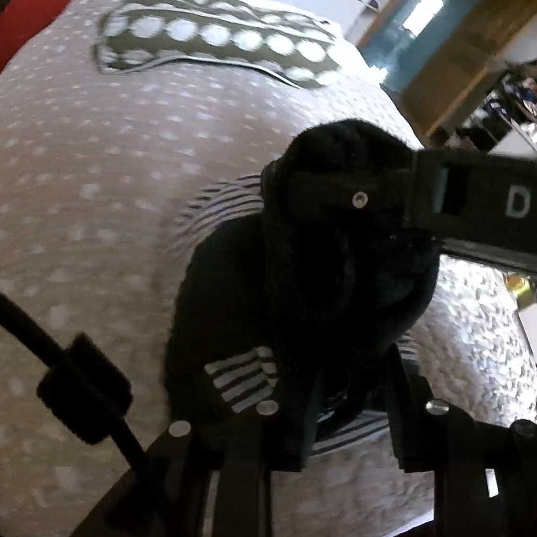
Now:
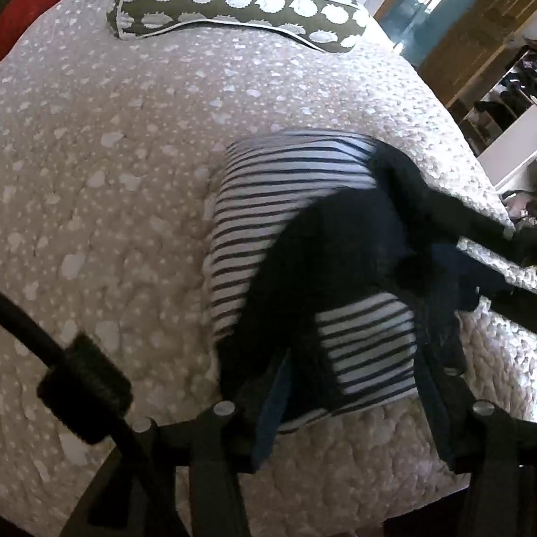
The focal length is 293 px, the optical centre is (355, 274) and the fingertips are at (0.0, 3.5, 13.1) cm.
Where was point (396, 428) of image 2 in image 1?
[358, 467]
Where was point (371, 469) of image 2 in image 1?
[333, 504]
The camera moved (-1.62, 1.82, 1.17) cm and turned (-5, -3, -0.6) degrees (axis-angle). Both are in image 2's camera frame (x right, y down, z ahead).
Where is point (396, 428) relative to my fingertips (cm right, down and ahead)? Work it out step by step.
Same point in image 1: (358, 467)
Lens distortion: too large to triangulate
Estimated depth ≈ 15.7 cm
Right of the camera ≈ 2.5 cm
Down from the camera ≈ 9.2 cm
Offset = (right, down, depth) - fingertips = (2.5, 9.2, 15.7) - (0.0, 3.5, 13.1) = (2.5, 5.7, 2.6) cm
Between the fingers? no
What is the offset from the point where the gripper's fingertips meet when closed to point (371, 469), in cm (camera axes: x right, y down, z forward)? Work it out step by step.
Same point in image 1: (333, 504)
Lens distortion: too large to triangulate
Estimated depth ≈ 14.0 cm
Right of the camera ≈ 0.9 cm
Down from the camera ≈ 11.1 cm
Offset = (right, down, depth) - fingertips = (0.9, 11.1, 14.0) - (0.0, 3.5, 13.1) = (0.9, 7.6, 0.9) cm
Between the fingers? no
